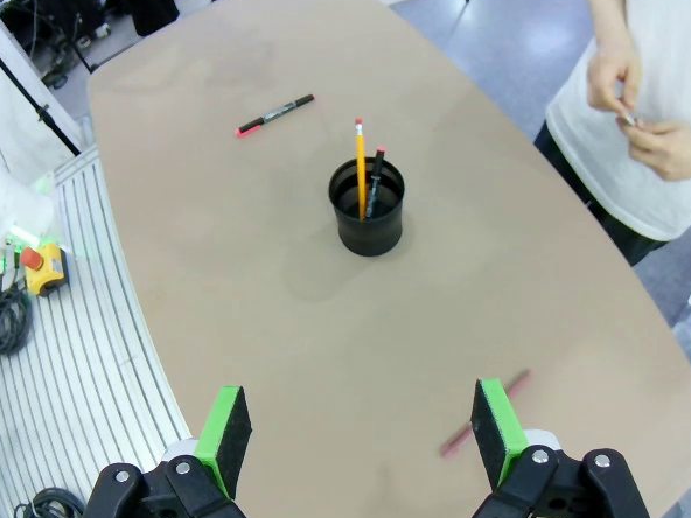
Give an estimate of the distance between the surface at (340, 464) and the yellow pencil @ (360, 165).

33.4 centimetres

Give me the range from the camera to the yellow pencil @ (360, 165).

45.5 centimetres

Roughly how far is the dark pen @ (375, 184) from the surface at (484, 172) in the actual scene?

18.6 centimetres

What distance is there between the surface at (553, 190) and the surface at (409, 9)?

203.4 centimetres

What's the z-distance of the dark pen @ (375, 184) from the camera?

47.4 centimetres

Can you tell how far the surface at (433, 104) is from the camera?

61.5 centimetres

Tell me the distance from the viewpoint to the surface at (340, 464).

43.8 centimetres

How far away from the viewer does the surface at (409, 9) sit?

209.5 centimetres

